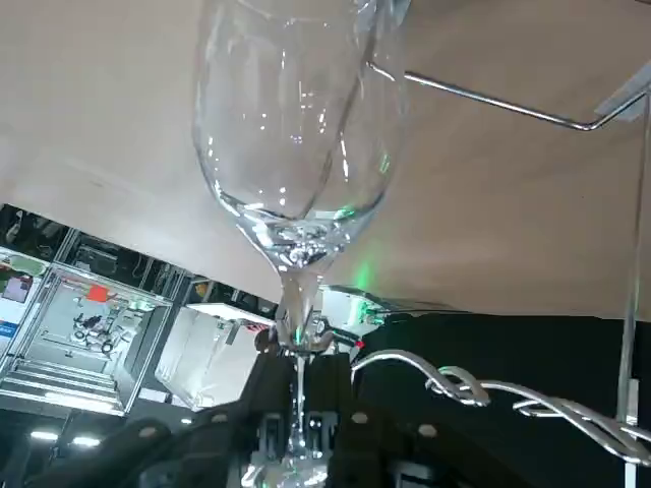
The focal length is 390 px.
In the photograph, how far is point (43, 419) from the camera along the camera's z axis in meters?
4.535

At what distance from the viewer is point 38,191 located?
1.050 meters

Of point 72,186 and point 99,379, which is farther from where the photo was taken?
point 99,379

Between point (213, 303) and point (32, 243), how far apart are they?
2339mm

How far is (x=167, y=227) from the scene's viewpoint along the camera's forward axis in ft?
3.418

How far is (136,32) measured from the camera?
37.9cm

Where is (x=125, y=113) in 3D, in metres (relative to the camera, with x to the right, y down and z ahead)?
(-0.276, -0.184, 0.531)

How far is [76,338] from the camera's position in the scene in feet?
15.808

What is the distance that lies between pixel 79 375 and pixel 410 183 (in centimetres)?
562.4

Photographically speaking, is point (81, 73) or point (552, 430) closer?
point (81, 73)

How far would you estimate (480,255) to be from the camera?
656 millimetres

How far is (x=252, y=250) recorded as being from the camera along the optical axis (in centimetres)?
102.9

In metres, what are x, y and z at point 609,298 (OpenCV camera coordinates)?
(0.484, 0.087, 0.671)

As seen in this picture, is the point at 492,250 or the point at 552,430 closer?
the point at 492,250

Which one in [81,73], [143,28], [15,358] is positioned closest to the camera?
[143,28]

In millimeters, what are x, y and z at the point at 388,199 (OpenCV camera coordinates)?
(85, -69, 564)

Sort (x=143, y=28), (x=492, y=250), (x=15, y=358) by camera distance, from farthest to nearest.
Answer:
1. (x=15, y=358)
2. (x=492, y=250)
3. (x=143, y=28)

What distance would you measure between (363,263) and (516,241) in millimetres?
368

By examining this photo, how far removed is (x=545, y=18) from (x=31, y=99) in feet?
2.154

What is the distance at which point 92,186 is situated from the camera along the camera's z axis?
882 millimetres

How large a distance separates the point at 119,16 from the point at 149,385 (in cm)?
541.8

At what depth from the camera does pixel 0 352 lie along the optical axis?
4.236 m

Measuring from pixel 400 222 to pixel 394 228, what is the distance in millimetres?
33
